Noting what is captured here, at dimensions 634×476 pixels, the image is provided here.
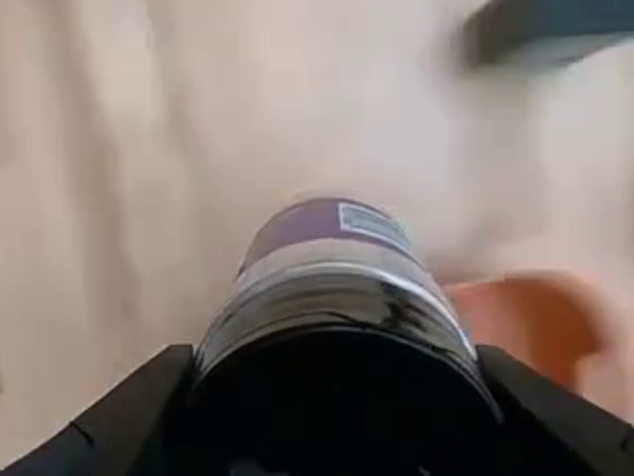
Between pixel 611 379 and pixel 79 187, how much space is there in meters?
0.286

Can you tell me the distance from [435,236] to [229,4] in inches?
6.58

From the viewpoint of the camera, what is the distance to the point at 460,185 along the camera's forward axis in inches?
13.97

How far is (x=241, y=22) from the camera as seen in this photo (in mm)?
340

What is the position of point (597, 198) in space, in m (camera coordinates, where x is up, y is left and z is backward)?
(0.021, -0.154, -0.360)

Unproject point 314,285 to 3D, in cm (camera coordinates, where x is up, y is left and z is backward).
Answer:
(-0.7, 0.1, -9.0)

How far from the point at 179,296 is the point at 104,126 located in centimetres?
10.2

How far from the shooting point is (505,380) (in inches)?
3.52

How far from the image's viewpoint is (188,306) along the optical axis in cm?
35.1

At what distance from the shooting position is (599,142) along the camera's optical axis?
0.358 metres

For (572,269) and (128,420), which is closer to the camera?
(128,420)

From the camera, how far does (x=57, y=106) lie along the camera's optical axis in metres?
0.338

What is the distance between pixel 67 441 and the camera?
0.068 metres

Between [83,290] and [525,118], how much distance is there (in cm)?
26.1

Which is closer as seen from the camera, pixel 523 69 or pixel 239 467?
pixel 239 467

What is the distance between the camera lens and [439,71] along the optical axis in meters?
0.349

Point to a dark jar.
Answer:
[333,326]

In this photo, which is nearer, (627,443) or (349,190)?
(627,443)
